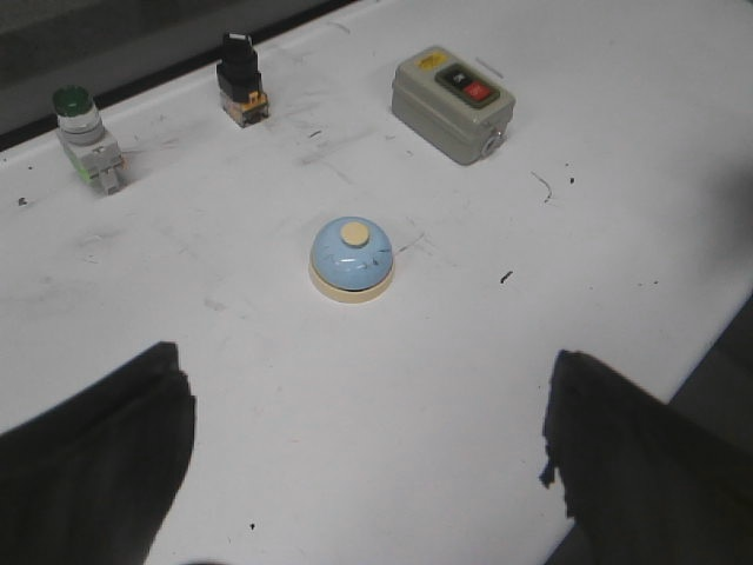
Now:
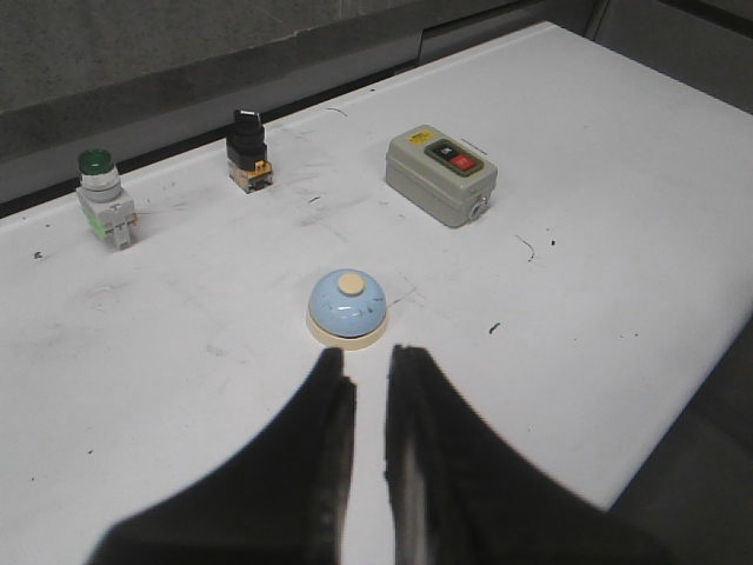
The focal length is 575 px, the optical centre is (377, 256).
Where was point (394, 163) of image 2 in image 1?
[402, 91]
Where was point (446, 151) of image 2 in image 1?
[459, 78]
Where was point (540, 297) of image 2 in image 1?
[556, 241]
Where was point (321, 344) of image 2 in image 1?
[325, 297]
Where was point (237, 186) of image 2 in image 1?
[230, 119]
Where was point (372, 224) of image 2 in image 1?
[377, 161]
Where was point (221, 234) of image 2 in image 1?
[216, 175]
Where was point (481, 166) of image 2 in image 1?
[497, 96]
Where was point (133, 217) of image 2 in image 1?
[119, 159]
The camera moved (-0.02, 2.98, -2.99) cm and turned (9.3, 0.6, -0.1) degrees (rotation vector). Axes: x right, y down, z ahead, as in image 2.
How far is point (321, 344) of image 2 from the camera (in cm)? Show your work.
Same point in image 1: (325, 297)
Lens distortion: small
Corrected for the turn = (325, 297) rotated by (-9.3, -0.6, 0.1) degrees = (317, 393)
Shift in y = 393 - 344 = 49 px
Pixels from centre = 393 - 256 = 137 px
Depth = (focal length * move down - pixels from centre * move ahead) / shift = (575 * 2.98 - 137 * (-2.99)) / 49 = (1713.5 - (-409.63)) / 49 = 2123.13 / 49 = 43.3 cm
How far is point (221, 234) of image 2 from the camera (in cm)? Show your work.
Same point in image 1: (216, 175)
Lens distortion: small
Corrected for the turn = (216, 175) rotated by (-9.3, -0.6, 0.1) degrees = (211, 268)
Shift in y = 268 - 234 = 34 px
Pixels from centre = 268 - 256 = 12 px
Depth = (focal length * move down - pixels from centre * move ahead) / shift = (575 * 2.98 - 12 * (-2.99)) / 34 = (1713.5 - (-35.88)) / 34 = 1749.38 / 34 = 51.5 cm
